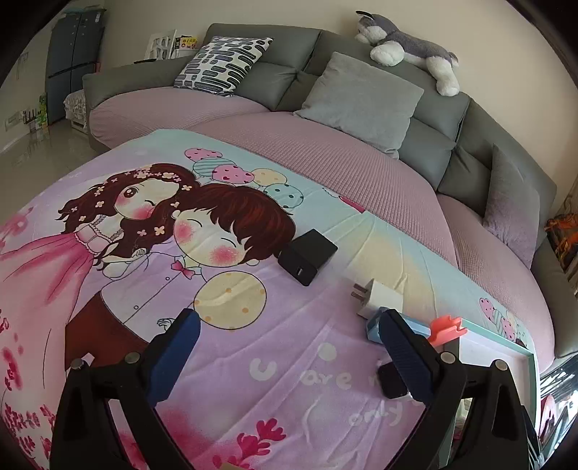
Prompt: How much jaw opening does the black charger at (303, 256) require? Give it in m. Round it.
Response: 0.04m

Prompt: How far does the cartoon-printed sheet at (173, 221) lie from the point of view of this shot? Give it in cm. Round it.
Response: 23cm

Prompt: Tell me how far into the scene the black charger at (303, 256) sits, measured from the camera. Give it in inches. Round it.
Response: 8in

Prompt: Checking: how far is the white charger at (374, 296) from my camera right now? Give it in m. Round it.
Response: 0.21m

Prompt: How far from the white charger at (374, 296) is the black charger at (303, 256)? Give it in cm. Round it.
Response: 8cm

